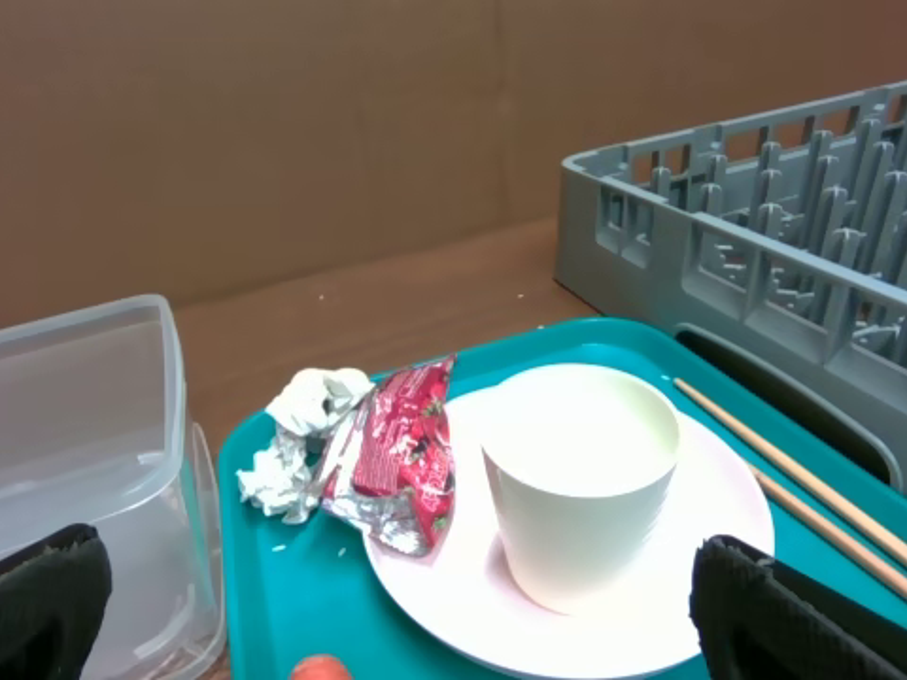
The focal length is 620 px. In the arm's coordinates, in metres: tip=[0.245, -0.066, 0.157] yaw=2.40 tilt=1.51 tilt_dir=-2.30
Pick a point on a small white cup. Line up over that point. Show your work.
Small white cup: at (613, 424)
Spot straight below the gripper: below the picture
Error right in the picture ~ 0.078 m
Error up in the picture ~ 0.138 m
Picture right, in the arm's axes = (cos(yaw), sin(yaw)) = (cos(2.40), sin(2.40)) = (-0.737, 0.675)
Picture up, in the arm's axes = (-sin(yaw), cos(yaw)) = (-0.675, -0.737)
Move = error right * picture right + error up * picture up = 0.078 * (-0.737, 0.675) + 0.138 * (-0.675, -0.737) = (-0.151, -0.049) m
New position = tip + move = (0.245, -0.066) + (-0.151, -0.049) = (0.094, -0.115) m
Length of the move = sqrt((-0.151)**2 + (-0.049)**2) = 0.159 m
Lined up before the move (within 0.02 m)? 0.159 >= 0.02, so no
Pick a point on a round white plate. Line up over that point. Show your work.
Round white plate: at (452, 588)
Spot straight below the gripper: below the picture
Error right in the picture ~ 0.005 m
Error up in the picture ~ 0.117 m
Picture right, in the arm's axes = (cos(yaw), sin(yaw)) = (cos(2.40), sin(2.40)) = (-0.737, 0.675)
Picture up, in the arm's axes = (-sin(yaw), cos(yaw)) = (-0.675, -0.737)
Move = error right * picture right + error up * picture up = 0.005 * (-0.737, 0.675) + 0.117 * (-0.675, -0.737) = (-0.083, -0.083) m
New position = tip + move = (0.245, -0.066) + (-0.083, -0.083) = (0.162, -0.149) m
Length of the move = sqrt((-0.083)**2 + (-0.083)**2) = 0.117 m
Lined up before the move (within 0.02 m)? 0.117 >= 0.02, so no
